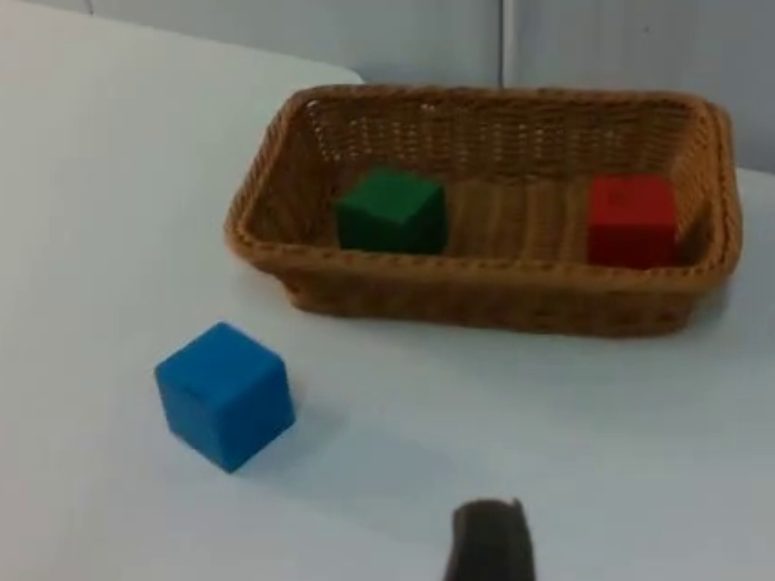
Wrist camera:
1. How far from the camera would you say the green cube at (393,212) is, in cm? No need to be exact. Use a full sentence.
From the lens, the green cube at (393,212) is about 65 centimeters away.
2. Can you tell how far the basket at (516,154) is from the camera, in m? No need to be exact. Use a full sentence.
The z-distance from the camera to the basket at (516,154) is 0.76 meters.
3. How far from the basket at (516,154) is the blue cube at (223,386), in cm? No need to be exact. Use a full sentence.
The Euclidean distance from the blue cube at (223,386) to the basket at (516,154) measures 29 centimeters.
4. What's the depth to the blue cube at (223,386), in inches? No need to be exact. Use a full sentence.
The distance between the lens and the blue cube at (223,386) is 22 inches.
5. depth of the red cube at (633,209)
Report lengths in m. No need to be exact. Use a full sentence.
Seen from the camera, the red cube at (633,209) lies at a depth of 0.64 meters.
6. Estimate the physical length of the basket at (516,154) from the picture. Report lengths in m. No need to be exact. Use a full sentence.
At its longest, the basket at (516,154) measures roughly 0.29 meters.
